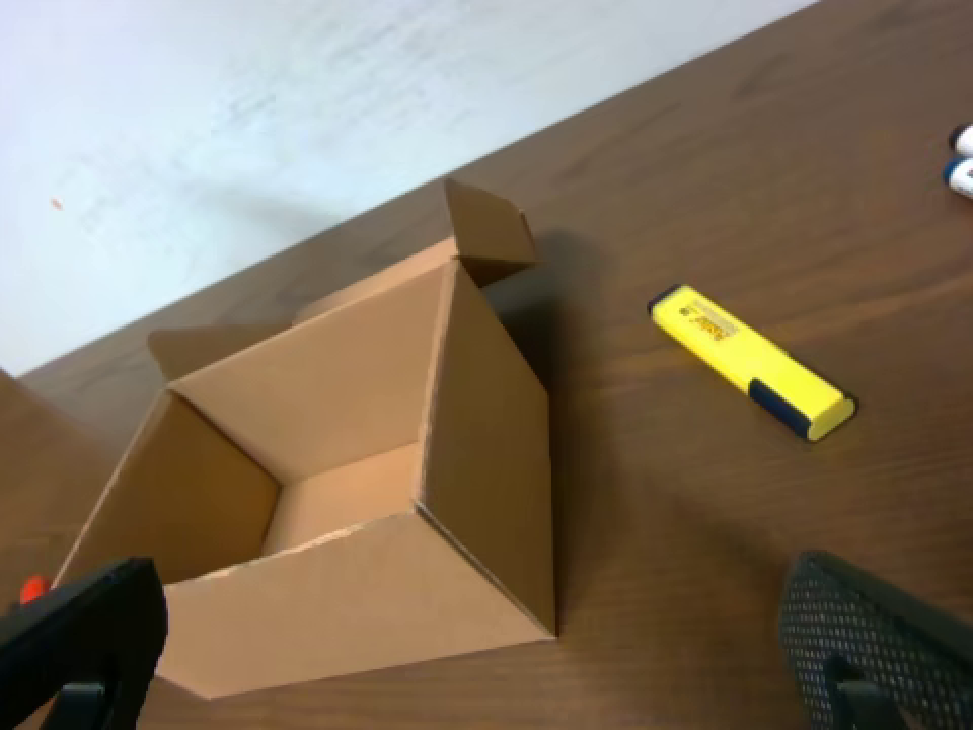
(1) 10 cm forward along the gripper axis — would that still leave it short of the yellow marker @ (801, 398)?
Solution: Yes.
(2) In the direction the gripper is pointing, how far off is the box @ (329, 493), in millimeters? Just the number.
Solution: 252
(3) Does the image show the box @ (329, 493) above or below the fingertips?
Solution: Above.
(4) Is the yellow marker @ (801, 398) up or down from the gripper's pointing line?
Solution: down
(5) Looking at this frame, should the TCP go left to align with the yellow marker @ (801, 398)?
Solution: No.
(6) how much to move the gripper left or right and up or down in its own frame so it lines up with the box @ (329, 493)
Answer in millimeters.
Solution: left 82; down 163
